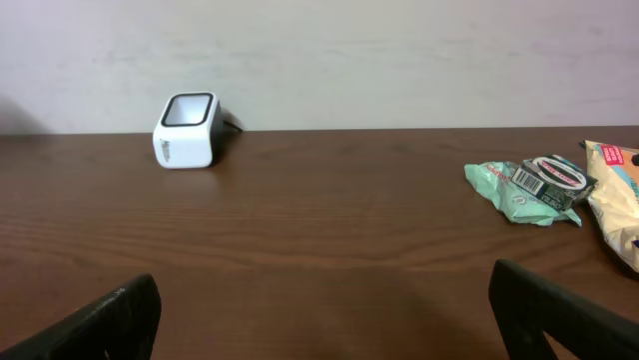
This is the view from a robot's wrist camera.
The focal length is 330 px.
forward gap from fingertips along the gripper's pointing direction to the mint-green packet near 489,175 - 12 in
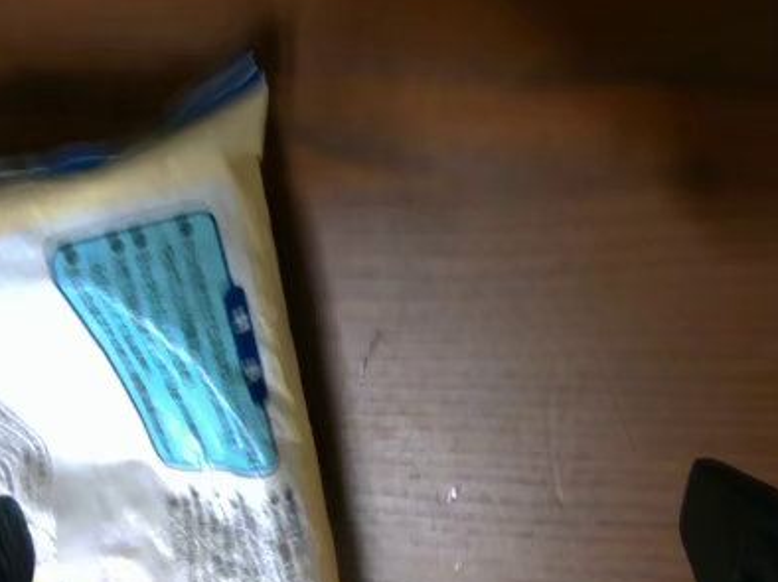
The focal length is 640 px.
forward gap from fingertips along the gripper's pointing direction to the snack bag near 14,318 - 2 in
